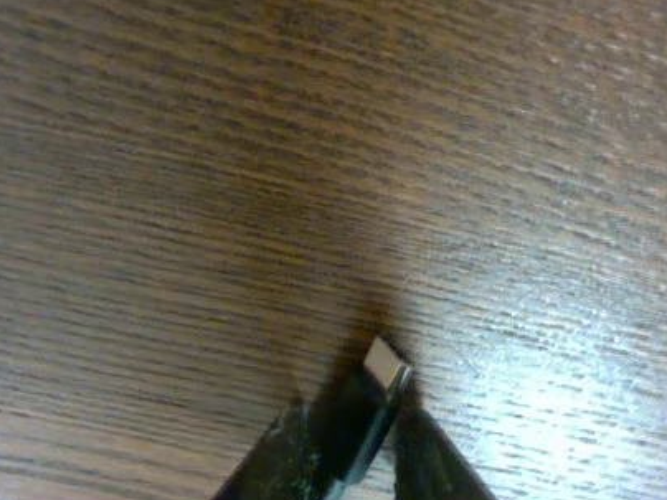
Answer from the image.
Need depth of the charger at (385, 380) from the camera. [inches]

roughly 3.5 inches

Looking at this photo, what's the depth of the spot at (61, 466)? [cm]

roughly 10.7 centimetres

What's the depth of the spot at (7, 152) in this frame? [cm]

roughly 8.1 centimetres

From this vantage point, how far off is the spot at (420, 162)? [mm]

roughly 80 millimetres

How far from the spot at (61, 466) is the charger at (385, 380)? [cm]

roughly 6.7 centimetres

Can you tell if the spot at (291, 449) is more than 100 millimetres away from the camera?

no

